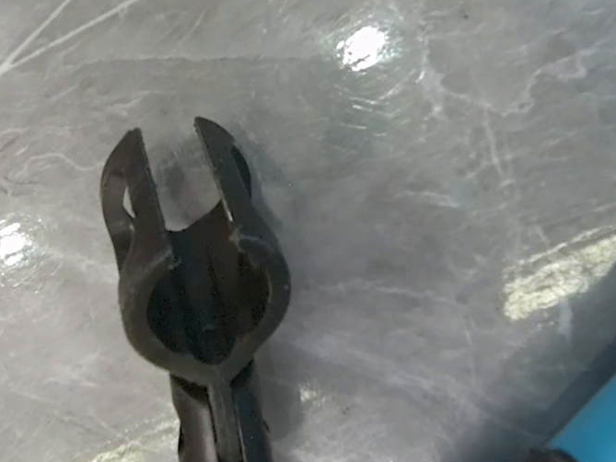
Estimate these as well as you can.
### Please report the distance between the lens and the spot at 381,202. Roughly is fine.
approximately 7 inches

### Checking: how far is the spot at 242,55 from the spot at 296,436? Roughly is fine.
approximately 4 inches

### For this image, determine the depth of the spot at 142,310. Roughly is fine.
approximately 5 inches

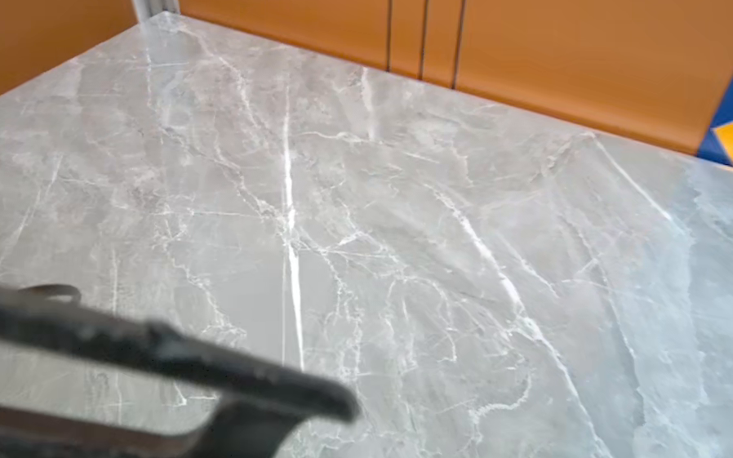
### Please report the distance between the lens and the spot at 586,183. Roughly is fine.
approximately 17 inches

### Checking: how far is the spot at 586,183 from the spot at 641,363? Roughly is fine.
approximately 6 inches

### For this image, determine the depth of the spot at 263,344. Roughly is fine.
approximately 12 inches

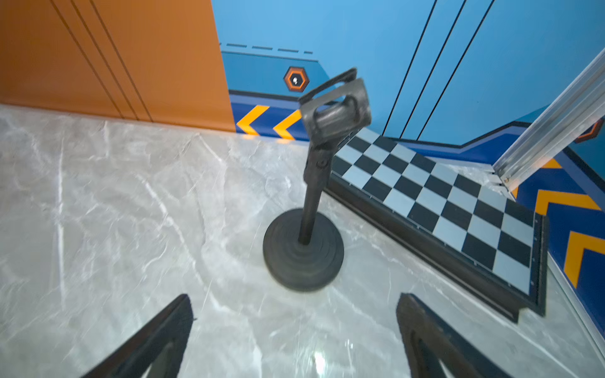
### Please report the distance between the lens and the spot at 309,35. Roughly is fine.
approximately 13 inches

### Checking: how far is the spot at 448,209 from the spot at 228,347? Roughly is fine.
approximately 13 inches

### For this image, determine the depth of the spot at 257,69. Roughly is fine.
approximately 15 inches

